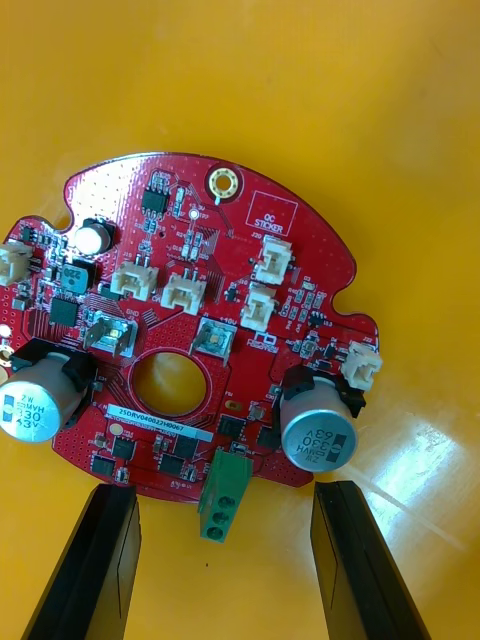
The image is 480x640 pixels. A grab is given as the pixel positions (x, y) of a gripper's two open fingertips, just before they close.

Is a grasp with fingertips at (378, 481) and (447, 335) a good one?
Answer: No

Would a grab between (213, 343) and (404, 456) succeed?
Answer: Yes

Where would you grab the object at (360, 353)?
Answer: [[239, 368], [398, 421]]

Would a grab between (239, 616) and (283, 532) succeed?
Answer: No

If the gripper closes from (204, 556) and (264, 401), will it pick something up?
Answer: No

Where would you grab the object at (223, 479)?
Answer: [[166, 465], [277, 500]]

